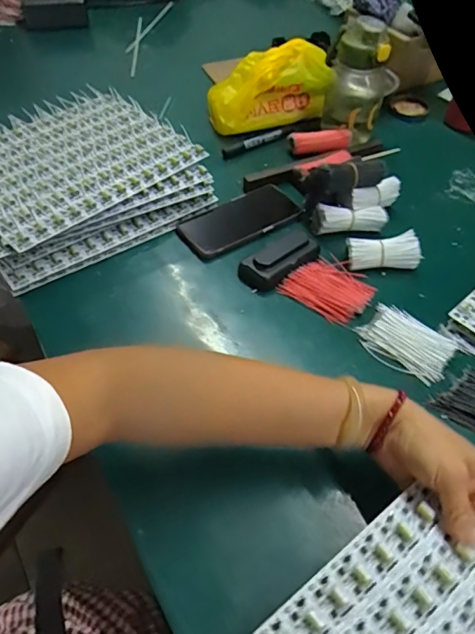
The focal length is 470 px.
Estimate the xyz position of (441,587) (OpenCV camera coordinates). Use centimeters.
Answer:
(14.2, 18.9, 33.0)

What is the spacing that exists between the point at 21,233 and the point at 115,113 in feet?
0.925

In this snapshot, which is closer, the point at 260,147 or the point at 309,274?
the point at 309,274

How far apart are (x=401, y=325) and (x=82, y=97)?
22.92 inches

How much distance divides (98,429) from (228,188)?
445 mm

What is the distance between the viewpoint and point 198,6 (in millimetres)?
1105

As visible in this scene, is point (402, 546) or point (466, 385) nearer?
point (402, 546)

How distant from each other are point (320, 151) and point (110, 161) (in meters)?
0.315

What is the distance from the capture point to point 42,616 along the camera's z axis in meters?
0.420

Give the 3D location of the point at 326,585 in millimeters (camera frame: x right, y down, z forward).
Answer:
(64, 193, 339)

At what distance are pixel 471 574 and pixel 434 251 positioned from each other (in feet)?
1.298

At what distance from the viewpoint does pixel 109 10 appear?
101.7 cm

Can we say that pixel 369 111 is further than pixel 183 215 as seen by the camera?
Yes

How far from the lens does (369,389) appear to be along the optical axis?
1.257 ft

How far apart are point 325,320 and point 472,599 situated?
0.290 m

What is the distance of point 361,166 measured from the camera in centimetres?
60.1

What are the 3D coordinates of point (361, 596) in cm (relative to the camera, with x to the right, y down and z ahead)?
(8.8, 19.7, 33.3)

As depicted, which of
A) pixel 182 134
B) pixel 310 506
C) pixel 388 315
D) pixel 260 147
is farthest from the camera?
pixel 260 147

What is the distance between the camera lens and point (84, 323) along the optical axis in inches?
20.66

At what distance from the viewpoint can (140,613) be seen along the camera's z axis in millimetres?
429

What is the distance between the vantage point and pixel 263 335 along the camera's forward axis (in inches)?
20.35

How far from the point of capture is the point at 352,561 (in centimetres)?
34.6

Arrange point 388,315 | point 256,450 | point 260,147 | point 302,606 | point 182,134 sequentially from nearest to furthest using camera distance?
point 302,606 < point 256,450 < point 388,315 < point 182,134 < point 260,147
